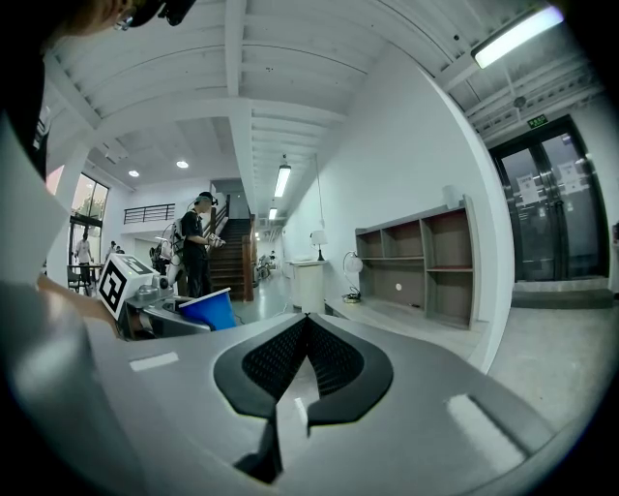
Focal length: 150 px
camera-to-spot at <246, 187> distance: 2.92 m
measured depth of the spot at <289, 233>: 3.97 m
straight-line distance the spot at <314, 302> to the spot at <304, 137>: 2.33 m
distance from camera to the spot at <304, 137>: 1.91 m
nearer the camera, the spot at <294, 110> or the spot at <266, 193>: the spot at <294, 110>
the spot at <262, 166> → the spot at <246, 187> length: 0.67 m
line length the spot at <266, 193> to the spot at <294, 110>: 2.54 m
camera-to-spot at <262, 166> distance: 2.54 m
